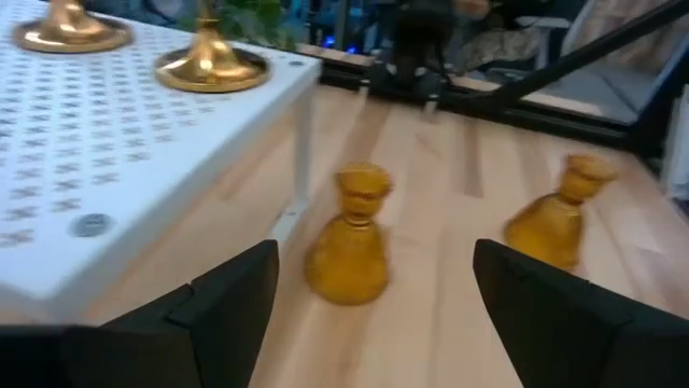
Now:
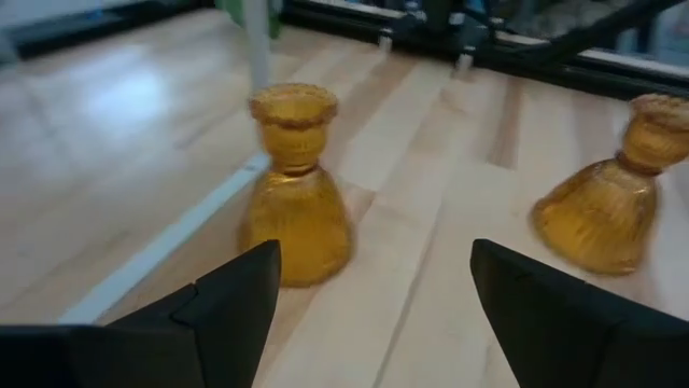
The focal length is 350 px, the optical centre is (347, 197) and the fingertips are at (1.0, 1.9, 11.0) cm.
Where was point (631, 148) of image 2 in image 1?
[565, 187]
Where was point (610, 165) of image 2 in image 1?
[553, 198]
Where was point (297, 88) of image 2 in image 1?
[366, 170]
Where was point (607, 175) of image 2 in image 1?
[551, 204]
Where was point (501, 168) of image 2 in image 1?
[475, 198]
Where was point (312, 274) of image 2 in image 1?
[367, 295]
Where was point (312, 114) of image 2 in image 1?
[376, 190]
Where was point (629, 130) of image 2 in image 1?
[563, 175]
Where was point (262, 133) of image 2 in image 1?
[341, 200]
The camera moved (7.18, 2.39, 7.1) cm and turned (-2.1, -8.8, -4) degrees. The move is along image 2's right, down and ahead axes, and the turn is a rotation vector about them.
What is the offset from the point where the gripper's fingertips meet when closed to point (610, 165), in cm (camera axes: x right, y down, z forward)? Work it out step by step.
In image 1: (553, 198)
Lens distortion: small
Corrected for the turn = (553, 198) rotated by (2.1, 8.8, 4) degrees = (633, 203)
Parallax in y = 203 - 165 = 38 px
Pixels from centre = 203 - 197 = 6 px
Depth = (focal length * move down - pixels from centre * move ahead) / parallax = (350 * 2.39 - 6 * 7.1) / 38 = (836.5 - 42.6) / 38 = 793.9 / 38 = 20.9 cm
Right of the camera ≈ 16.0 cm
Down from the camera ≈ -1.9 cm
From the fingertips = (right, down, depth) - fingertips = (16.0, -1.9, 20.9) - (1.0, 1.9, 11.0) = (15.0, -3.8, 9.9) cm
Is that point where the fingertips would close? no
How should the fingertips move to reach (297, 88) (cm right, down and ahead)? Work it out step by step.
In image 1: (366, 170)
Lens distortion: small
Corrected for the turn = (366, 170) rotated by (2.1, 8.8, 4) degrees = (423, 160)
Parallax in x = 423 - 297 = 126 px
Pixels from centre = 423 - 347 = 76 px
Depth = (focal length * move right - pixels from centre * move ahead) / parallax = (350 * 7.18 - 76 * 7.1) / 126 = (2513 - 539.6) / 126 = 1973.4 / 126 = 15.7 cm
Right of the camera = (x - centre x) * depth / focal length = (297 - 347) * 15.7 / 350 = -2.2 cm
Down from the camera = (y - centre y) * depth / focal length = (88 - 197) * 15.7 / 350 = -4.9 cm
From the fingertips = (right, down, depth) - fingertips = (-2.2, -4.9, 15.7) - (1.0, 1.9, 11.0) = (-3.2, -6.8, 4.7) cm
Is that point where the fingertips would close? no
